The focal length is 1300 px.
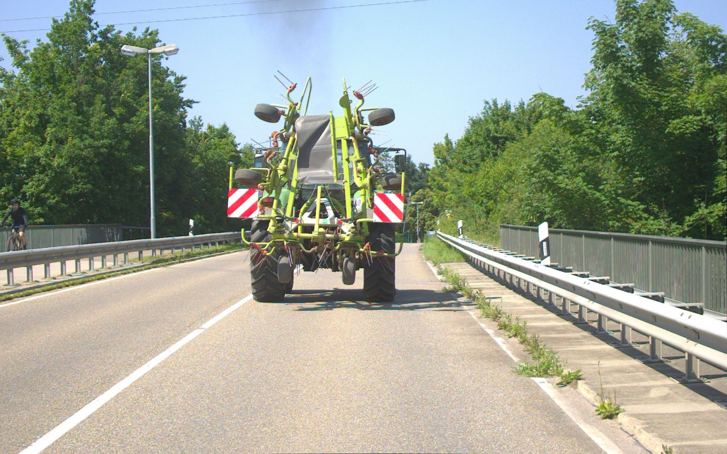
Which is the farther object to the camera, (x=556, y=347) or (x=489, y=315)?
(x=489, y=315)

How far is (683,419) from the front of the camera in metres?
8.93

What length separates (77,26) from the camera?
178 feet

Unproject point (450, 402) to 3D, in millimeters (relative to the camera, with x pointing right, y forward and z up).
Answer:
(714, 10328, -1426)

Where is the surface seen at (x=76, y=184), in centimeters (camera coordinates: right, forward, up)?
(-1080, 4921, 141)

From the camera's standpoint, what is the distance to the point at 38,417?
957 centimetres

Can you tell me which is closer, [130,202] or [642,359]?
[642,359]

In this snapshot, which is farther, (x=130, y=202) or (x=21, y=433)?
(x=130, y=202)

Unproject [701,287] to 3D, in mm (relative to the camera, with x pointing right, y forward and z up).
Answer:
(3656, 13919, -692)

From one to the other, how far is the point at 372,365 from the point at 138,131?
4190cm

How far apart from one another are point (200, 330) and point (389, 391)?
18.5 feet

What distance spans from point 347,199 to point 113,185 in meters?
32.6

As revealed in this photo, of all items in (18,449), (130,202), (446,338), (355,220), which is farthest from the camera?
(130,202)

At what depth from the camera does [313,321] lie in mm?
17582

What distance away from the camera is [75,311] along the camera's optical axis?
1910cm

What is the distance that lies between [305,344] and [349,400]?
426 cm

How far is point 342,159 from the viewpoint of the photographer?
18.0 meters

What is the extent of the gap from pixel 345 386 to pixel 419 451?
2.98 metres

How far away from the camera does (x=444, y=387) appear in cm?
1110

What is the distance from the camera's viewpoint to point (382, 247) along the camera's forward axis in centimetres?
1825

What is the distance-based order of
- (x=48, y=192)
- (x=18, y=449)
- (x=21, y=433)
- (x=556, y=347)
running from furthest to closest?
(x=48, y=192)
(x=556, y=347)
(x=21, y=433)
(x=18, y=449)

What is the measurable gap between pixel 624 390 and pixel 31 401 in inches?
188

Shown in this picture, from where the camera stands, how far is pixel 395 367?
40.8 ft
